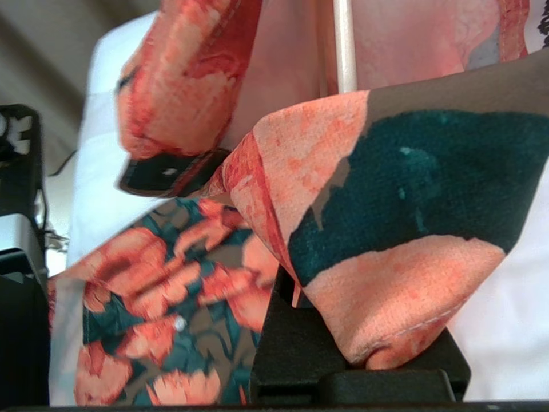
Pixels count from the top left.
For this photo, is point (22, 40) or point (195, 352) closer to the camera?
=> point (195, 352)
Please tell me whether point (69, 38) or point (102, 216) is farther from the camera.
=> point (69, 38)
